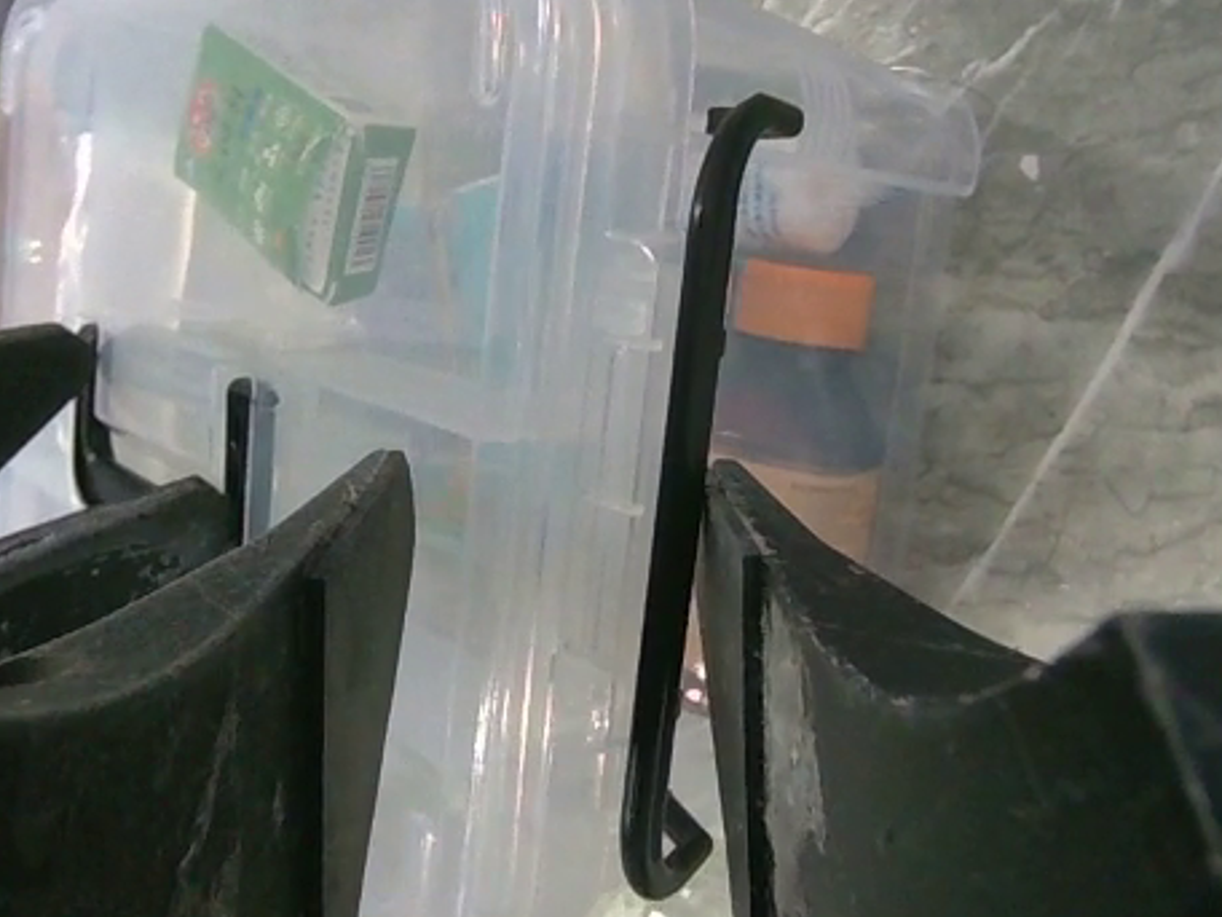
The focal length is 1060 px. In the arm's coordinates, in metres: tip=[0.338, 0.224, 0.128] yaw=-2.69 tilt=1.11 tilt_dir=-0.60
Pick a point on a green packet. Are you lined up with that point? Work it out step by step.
Green packet: pixel (293, 167)
Going straight down, the gripper lands at: (574, 468)
Gap right in the picture ≈ -0.063 m
Gap up in the picture ≈ 0.049 m
Picture right, in the arm's axes = (cos(yaw), sin(yaw)) = (cos(-2.69), sin(-2.69)) = (-0.900, -0.436)
Picture up, in the arm's axes = (-sin(yaw), cos(yaw)) = (0.436, -0.900)
Move = gap right * picture right + gap up * picture up = -0.063 * (-0.900, -0.436) + 0.049 * (0.436, -0.900) = (0.078, -0.017) m
Target = tip + move = (0.338, 0.224) + (0.078, -0.017) = (0.416, 0.207) m
Distance to move = sqrt(0.078^2 + (-0.017)^2) = 0.080 m
Lined up (within 0.02 m)? 0.080 >= 0.02, so no
